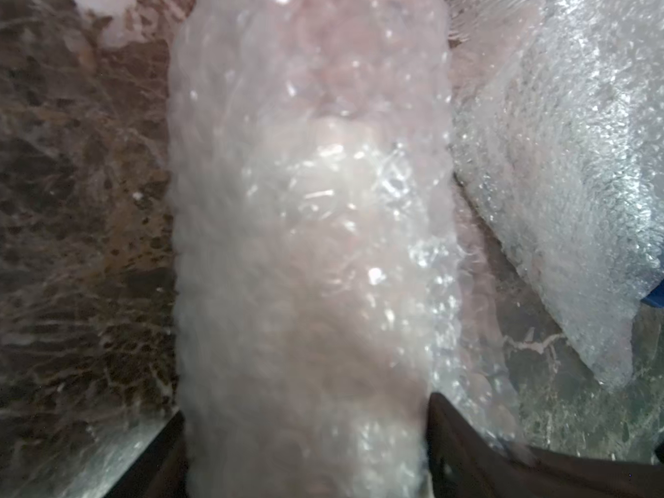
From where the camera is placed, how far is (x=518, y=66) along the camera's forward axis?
22.3 cm

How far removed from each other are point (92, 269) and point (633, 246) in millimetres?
379

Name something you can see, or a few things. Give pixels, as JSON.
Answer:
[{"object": "wrap", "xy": [309, 192]}]

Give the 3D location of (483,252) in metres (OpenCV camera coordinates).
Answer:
(0.091, 0.001, 0.206)

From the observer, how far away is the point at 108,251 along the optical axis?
0.330 ft

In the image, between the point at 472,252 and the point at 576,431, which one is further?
the point at 576,431

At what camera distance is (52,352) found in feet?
0.309

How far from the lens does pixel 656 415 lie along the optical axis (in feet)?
1.228

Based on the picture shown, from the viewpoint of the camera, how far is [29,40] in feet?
0.286

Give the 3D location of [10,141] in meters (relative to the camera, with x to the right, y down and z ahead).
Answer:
(-0.091, -0.028, 0.086)

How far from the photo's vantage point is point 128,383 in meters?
0.105

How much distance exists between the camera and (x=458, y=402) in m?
0.108

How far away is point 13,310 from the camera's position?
89 millimetres

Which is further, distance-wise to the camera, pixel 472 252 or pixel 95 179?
pixel 472 252

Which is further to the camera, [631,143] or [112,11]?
[631,143]

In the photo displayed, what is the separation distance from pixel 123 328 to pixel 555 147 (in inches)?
11.31

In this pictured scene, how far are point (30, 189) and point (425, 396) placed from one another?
0.122 meters

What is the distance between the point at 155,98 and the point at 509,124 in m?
0.209
